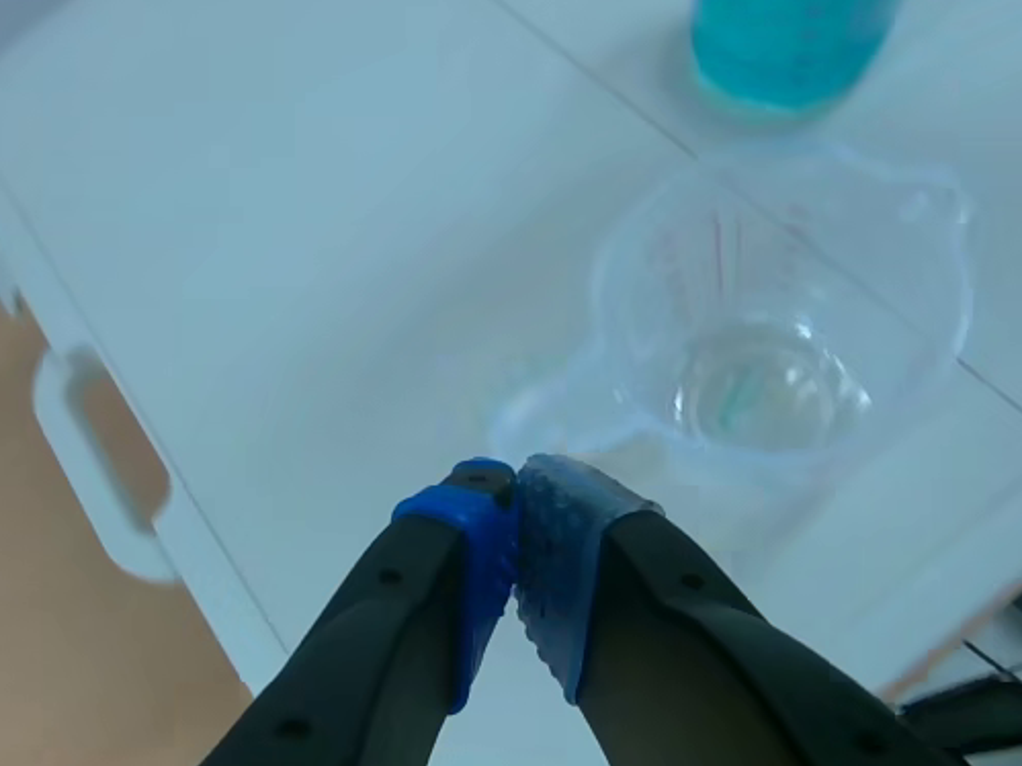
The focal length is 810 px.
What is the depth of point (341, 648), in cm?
8.0
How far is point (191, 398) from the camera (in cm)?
36.5
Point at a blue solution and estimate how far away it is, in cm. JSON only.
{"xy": [789, 33], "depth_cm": 30.7}
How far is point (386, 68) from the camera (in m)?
0.404
